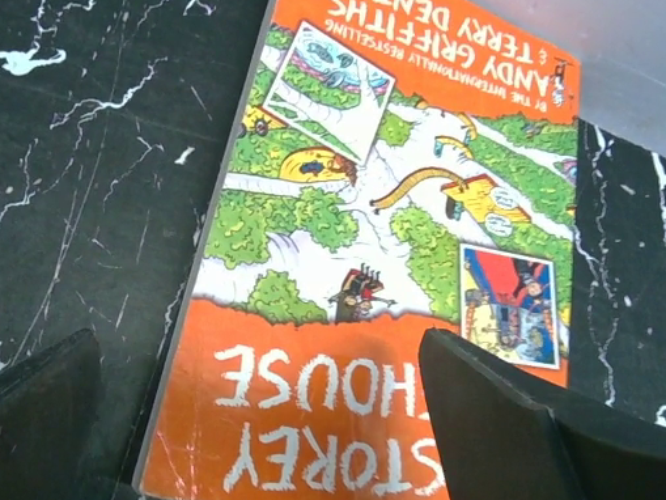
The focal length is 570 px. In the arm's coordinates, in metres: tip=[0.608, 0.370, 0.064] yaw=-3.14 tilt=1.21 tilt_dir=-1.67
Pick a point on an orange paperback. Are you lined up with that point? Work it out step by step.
Orange paperback: pixel (380, 248)
Where the gripper would land, going straight down: (232, 339)
Error right in the picture ≈ 0.048 m
Error up in the picture ≈ 0.031 m
Picture right, in the arm's axes = (cos(yaw), sin(yaw)) = (cos(-3.14), sin(-3.14)) = (-1.000, -0.002)
Picture up, in the arm's axes = (-sin(yaw), cos(yaw)) = (0.002, -1.000)
Move = error right × picture right + error up × picture up = 0.048 × (-1.000, -0.002) + 0.031 × (0.002, -1.000) = (-0.048, -0.031) m
Target = tip + move = (0.608, 0.370) + (-0.048, -0.031) = (0.560, 0.339) m
Length of the move = √((-0.048)² + (-0.031)²) = 0.057 m
Lined up (within 0.02 m)? 0.057 ≥ 0.02, so no
